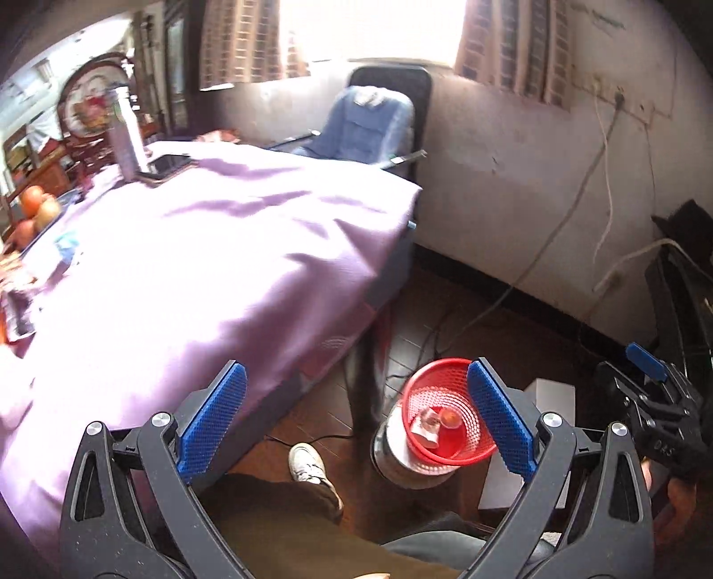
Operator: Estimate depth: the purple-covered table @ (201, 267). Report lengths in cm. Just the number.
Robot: 18.1
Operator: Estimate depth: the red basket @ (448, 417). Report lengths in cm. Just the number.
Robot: 51.7
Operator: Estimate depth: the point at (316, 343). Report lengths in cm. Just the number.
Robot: 18.1
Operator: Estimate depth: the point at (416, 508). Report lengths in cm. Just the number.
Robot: 62.0
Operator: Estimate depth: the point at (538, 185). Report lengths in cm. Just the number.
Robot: 74.1
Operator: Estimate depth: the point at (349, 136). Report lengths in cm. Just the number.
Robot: 91.6
